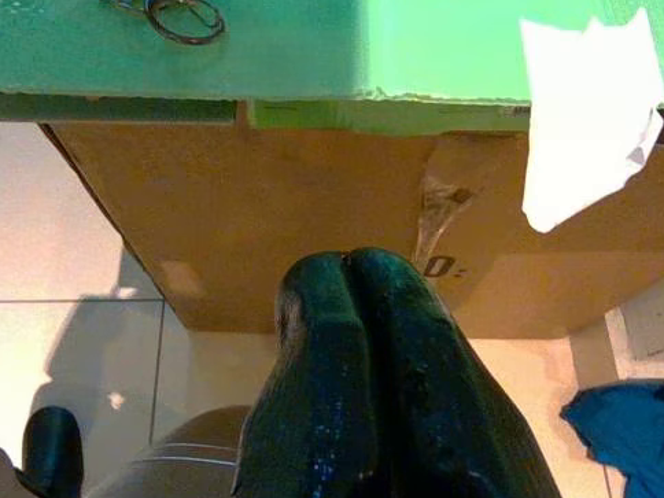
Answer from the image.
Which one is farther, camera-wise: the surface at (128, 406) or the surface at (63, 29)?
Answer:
surface at (128, 406)
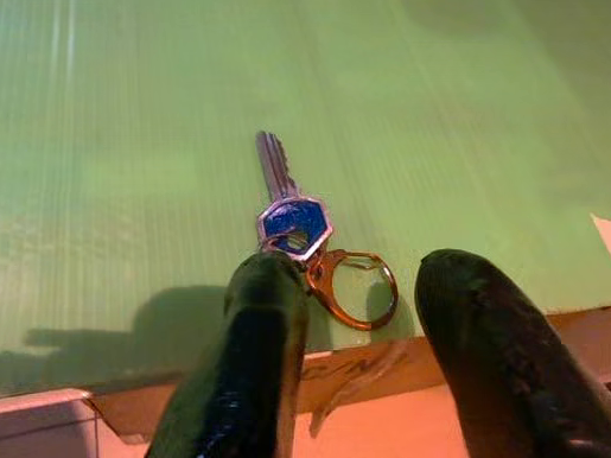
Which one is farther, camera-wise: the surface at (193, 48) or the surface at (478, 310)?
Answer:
surface at (193, 48)
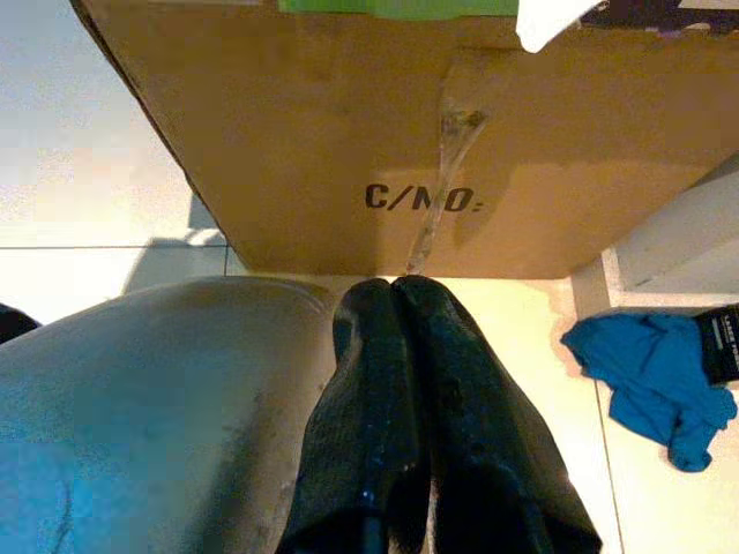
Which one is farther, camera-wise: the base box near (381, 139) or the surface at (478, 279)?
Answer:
surface at (478, 279)
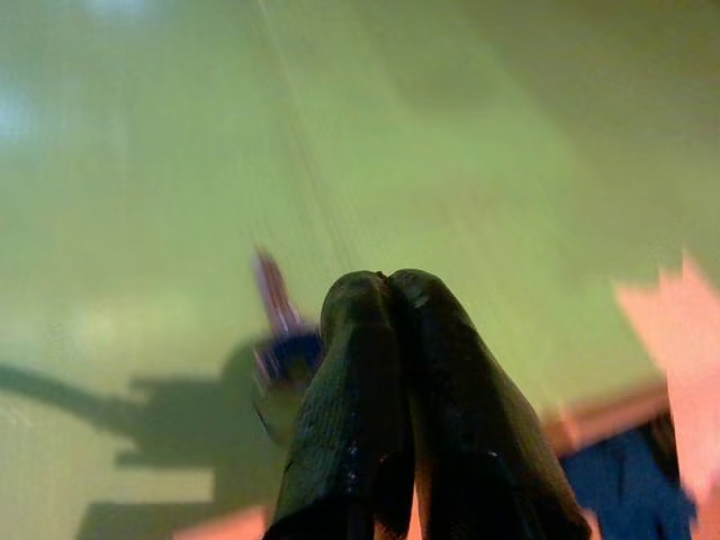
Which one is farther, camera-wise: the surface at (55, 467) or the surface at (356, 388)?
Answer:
surface at (55, 467)
